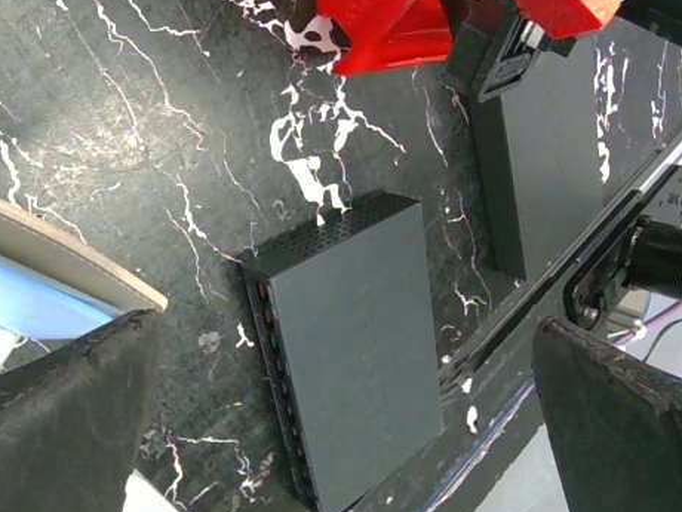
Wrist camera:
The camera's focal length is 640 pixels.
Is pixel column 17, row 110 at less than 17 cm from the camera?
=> No.
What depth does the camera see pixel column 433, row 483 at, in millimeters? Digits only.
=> 468
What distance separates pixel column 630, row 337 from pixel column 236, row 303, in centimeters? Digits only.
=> 47.2
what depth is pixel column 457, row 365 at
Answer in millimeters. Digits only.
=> 450
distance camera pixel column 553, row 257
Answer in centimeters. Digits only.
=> 44.4
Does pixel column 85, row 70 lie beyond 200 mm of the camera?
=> Yes.
